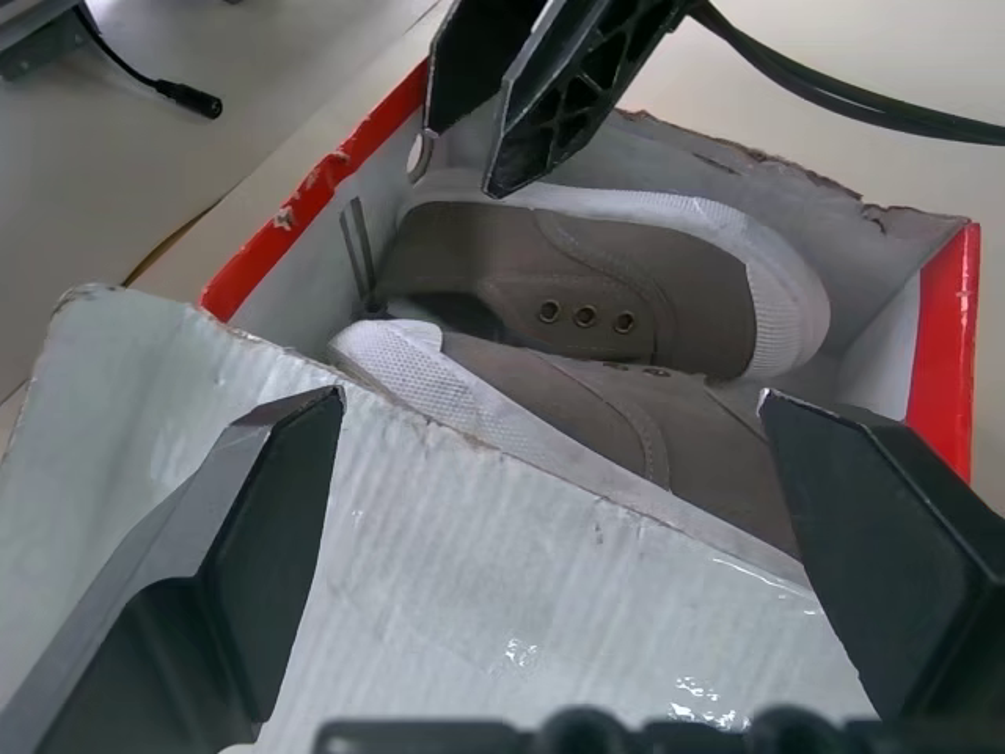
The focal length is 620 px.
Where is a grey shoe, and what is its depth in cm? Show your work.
Location: (584, 274)
Edges: (395, 243), (828, 306)
Apparent size = √((828 - 395)² + (306 - 243)²) = 438 px
Actual size ≈ 14.4 cm
Depth = focal length × actual size / apparent size = 620 × 14.4 / 438 = 20.4 cm
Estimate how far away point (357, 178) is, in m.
0.19
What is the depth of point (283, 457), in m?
0.08
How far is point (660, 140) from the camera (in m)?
0.20
